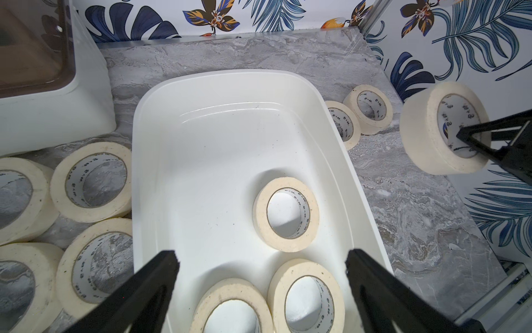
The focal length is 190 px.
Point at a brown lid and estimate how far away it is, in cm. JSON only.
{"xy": [48, 61], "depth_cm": 20.6}
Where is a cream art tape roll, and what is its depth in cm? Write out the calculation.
Pixel: (446, 108)
Edge pixels: (441, 83), (448, 174)
Span in pixels = sqrt((448 - 441)^2 + (174 - 83)^2) = 91 px
Actual span ≈ 10.7 cm
Depth = focal length * actual span / span in pixels = 190 * 10.7 / 91 = 22.3 cm
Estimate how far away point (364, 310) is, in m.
0.084
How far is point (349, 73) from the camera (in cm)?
52.3
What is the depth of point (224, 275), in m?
0.302
